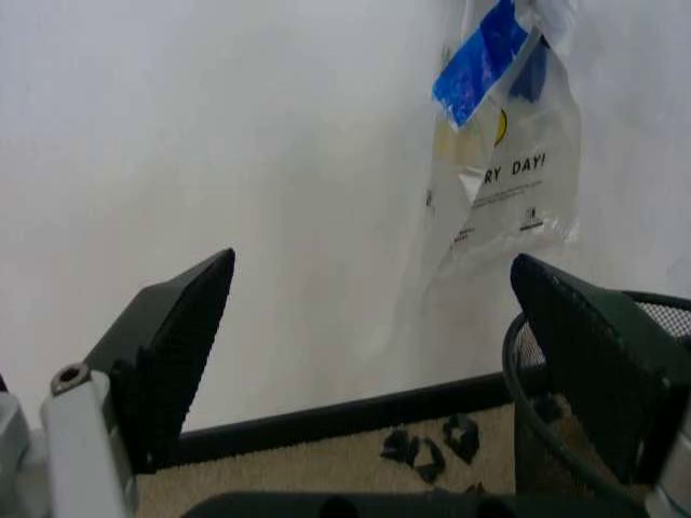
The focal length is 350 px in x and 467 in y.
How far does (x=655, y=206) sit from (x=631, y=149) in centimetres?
9.1

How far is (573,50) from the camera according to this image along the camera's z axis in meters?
0.48

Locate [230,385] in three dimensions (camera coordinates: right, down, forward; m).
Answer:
(-0.193, 0.157, 0.591)

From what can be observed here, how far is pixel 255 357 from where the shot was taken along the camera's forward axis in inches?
22.79

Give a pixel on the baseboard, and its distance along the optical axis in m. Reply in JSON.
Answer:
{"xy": [324, 422], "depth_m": 0.612}

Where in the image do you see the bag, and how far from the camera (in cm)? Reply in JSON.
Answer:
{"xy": [503, 182], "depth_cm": 52.5}

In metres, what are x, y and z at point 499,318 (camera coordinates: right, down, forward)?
(0.259, 0.072, 0.587)

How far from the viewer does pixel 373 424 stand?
24.26 inches

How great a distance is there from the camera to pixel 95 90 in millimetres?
459

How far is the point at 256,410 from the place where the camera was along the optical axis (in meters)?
0.61

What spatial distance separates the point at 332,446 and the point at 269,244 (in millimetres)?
287

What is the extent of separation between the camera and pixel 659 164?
1.751 ft

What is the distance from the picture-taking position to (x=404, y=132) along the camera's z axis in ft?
1.63

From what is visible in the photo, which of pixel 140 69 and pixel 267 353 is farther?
pixel 267 353

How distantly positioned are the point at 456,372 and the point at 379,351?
14.1 cm

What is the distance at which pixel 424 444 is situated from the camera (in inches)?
23.02

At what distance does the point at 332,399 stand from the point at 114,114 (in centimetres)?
46.0

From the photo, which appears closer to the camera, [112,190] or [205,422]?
[112,190]
